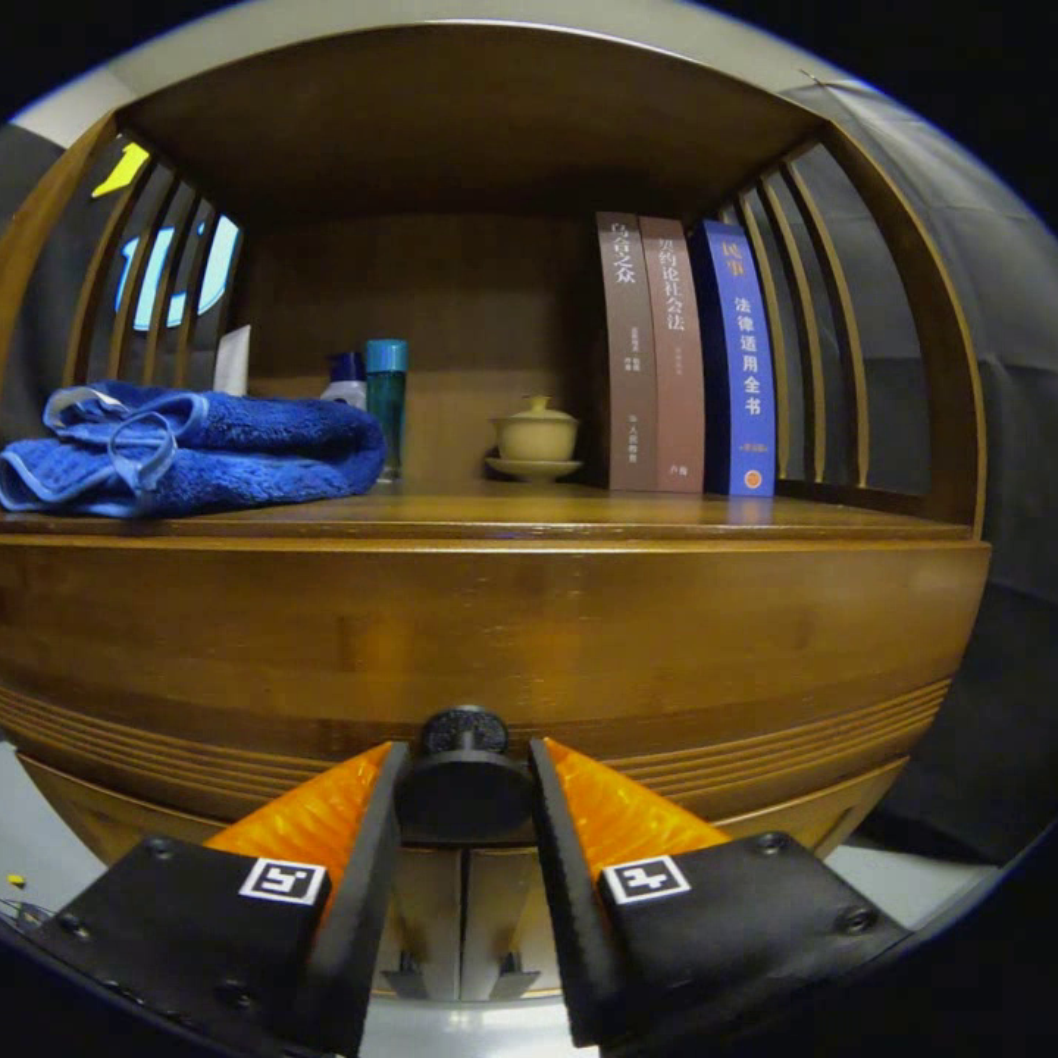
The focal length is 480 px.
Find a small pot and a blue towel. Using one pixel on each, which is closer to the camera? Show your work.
Small pot: pixel (537, 435), depth ≈ 38.3 cm
Blue towel: pixel (157, 453), depth ≈ 12.9 cm
Compare the depths: 12.9 < 38.3
Closer to the camera: blue towel
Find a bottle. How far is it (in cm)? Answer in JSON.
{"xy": [385, 350], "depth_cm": 36.9}
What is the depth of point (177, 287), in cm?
31.5
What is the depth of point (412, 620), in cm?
13.3
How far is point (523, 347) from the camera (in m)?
0.453
